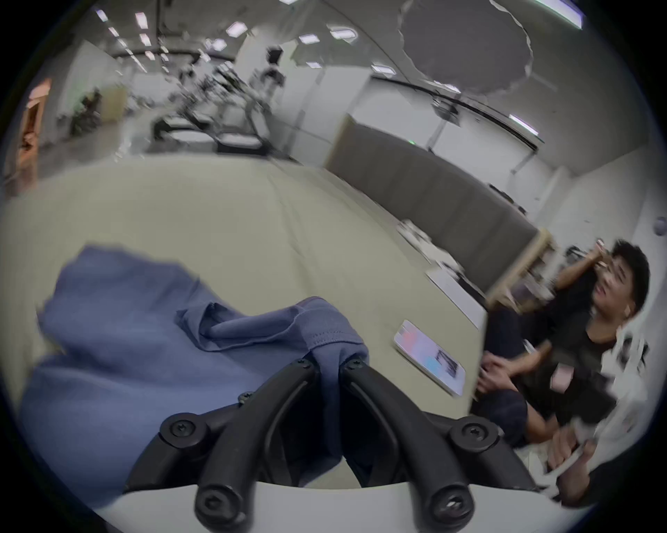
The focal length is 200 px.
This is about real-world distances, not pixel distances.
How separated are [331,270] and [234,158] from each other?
0.710 m

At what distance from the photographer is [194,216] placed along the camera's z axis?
0.304m

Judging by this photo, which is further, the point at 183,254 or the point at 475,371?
the point at 475,371

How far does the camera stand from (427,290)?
0.455 m

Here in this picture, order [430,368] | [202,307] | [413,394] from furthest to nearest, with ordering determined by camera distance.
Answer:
[430,368] → [413,394] → [202,307]

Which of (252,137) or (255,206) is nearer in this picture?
(255,206)

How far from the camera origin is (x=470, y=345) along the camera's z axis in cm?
35.3

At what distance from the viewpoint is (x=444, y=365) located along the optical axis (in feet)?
0.880

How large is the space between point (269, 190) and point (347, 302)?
41.8 cm

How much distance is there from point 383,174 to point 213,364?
948mm

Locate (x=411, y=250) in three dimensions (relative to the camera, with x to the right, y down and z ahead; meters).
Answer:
(0.253, -0.057, 0.615)

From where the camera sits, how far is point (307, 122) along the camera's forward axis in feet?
8.351

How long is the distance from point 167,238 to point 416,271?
0.557 metres

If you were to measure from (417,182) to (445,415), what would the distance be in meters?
0.822

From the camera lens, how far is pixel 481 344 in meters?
0.374

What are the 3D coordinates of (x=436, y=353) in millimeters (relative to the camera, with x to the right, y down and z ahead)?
(173, 145, 284)

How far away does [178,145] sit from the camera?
31.30 inches

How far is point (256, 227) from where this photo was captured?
36.0cm

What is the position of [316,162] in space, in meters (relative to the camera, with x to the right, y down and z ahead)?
(-0.245, -1.525, 2.592)

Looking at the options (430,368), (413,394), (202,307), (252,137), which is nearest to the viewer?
(202,307)

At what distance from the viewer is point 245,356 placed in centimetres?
16.2

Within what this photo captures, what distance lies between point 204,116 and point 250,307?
5142 millimetres

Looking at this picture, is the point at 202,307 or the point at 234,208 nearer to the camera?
the point at 202,307
